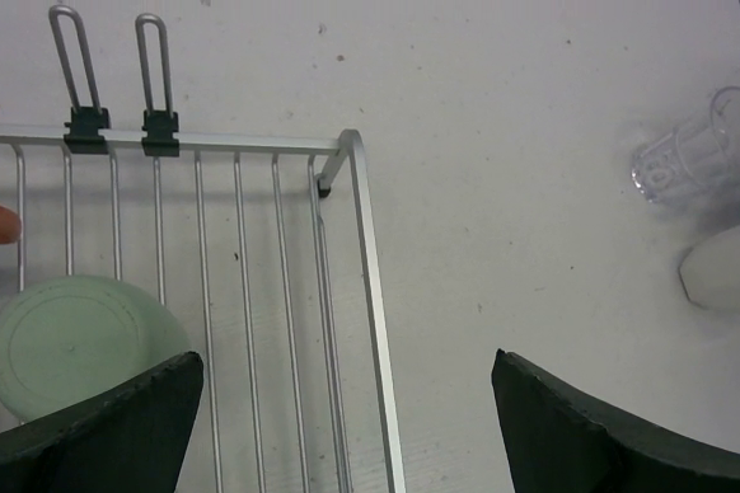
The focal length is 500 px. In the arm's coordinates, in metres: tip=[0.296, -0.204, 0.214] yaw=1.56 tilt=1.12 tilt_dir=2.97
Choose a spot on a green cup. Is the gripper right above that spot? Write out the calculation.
Green cup: at (75, 336)
Going straight down, the gripper lands at: (261, 417)
Error right in the picture ≈ -0.083 m
Error up in the picture ≈ 0.020 m
Picture right, in the arm's axes = (cos(yaw), sin(yaw)) = (cos(1.56), sin(1.56)) = (0.011, 1.000)
Picture up, in the arm's axes = (-sin(yaw), cos(yaw)) = (-1.000, 0.011)
Move = error right × picture right + error up × picture up = -0.083 × (0.011, 1.000) + 0.020 × (-1.000, 0.011) = (-0.021, -0.083) m
Goal = tip + move = (0.296, -0.204) + (-0.021, -0.083) = (0.275, -0.287) m
Distance to move = √((-0.021)² + (-0.083)²) = 0.086 m
Lined up (within 0.02 m)? 0.086 ≥ 0.02, so no
